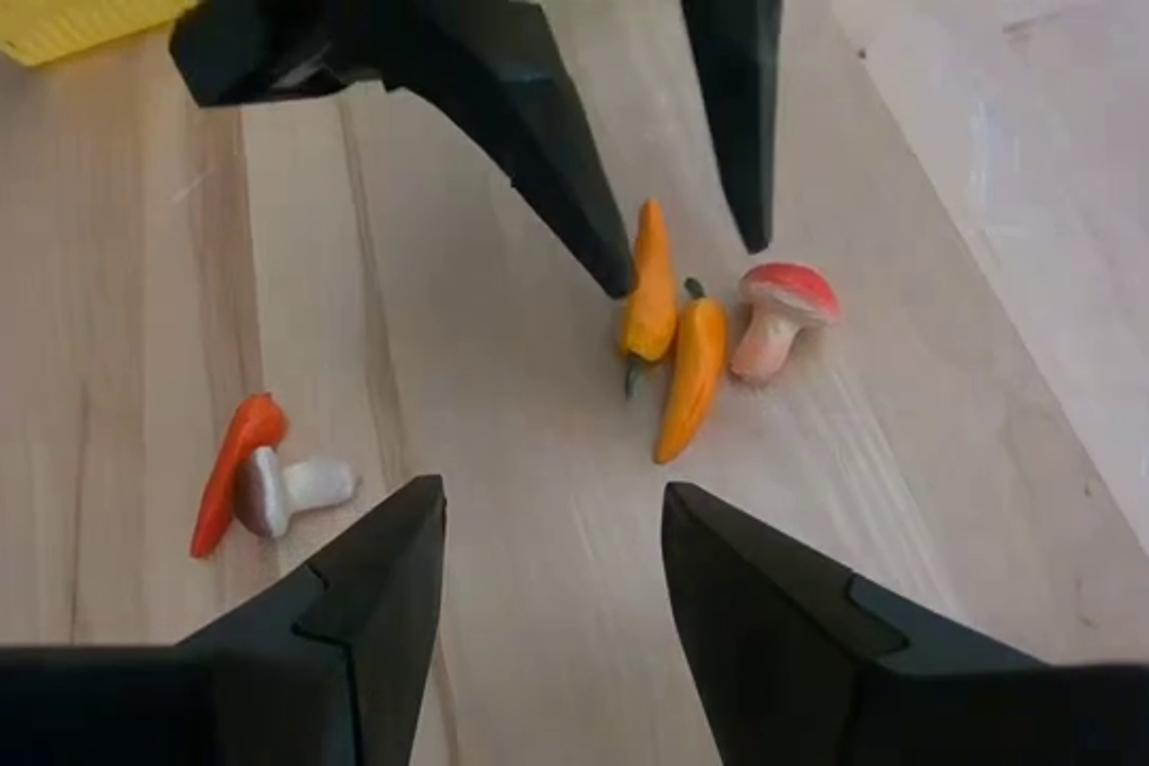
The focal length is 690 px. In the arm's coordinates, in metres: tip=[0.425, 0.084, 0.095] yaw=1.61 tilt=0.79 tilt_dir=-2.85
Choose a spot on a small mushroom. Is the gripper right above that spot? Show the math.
Small mushroom: at (245, 486)
Going straight down, the gripper lands at: (616, 582)
Offset right in the picture ≈ -0.113 m
Offset up in the picture ≈ 0.030 m
Picture right, in the arm's axes = (cos(yaw), sin(yaw)) = (cos(1.61), sin(1.61)) = (-0.039, 0.999)
Picture up, in the arm's axes = (-sin(yaw), cos(yaw)) = (-0.999, -0.039)
Move = offset right · picture right + offset up · picture up = -0.113 · (-0.039, 0.999) + 0.030 · (-0.999, -0.039) = (-0.026, -0.114) m
New position = tip + move = (0.425, 0.084) + (-0.026, -0.114) = (0.399, -0.030) m
Length of the move = √((-0.026)² + (-0.114)²) = 0.117 m
Lined up (within 0.02 m)? 0.117 ≥ 0.02, so no
